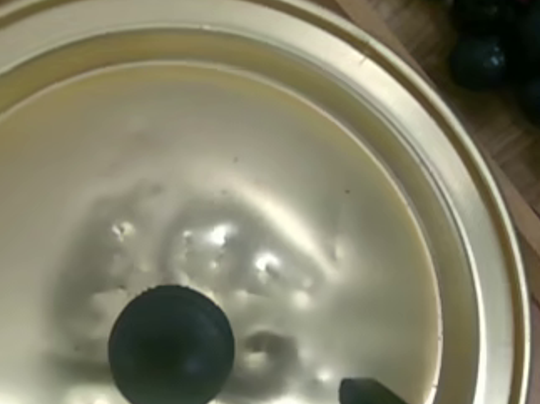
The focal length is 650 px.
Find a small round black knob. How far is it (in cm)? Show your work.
Location: (171, 346)
Endpoints: (119, 317), (221, 385)
Size in the image = √((221 - 119)² + (385 - 317)²) = 123 px
Real size ≈ 2.4 cm
Distance from the camera = focal length × real size / size in the image = 650 × 2.4 / 123 = 12.7 cm
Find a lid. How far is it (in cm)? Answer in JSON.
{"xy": [122, 137], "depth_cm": 15.3}
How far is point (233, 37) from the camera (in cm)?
15.4
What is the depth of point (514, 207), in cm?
21.0
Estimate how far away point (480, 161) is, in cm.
15.6
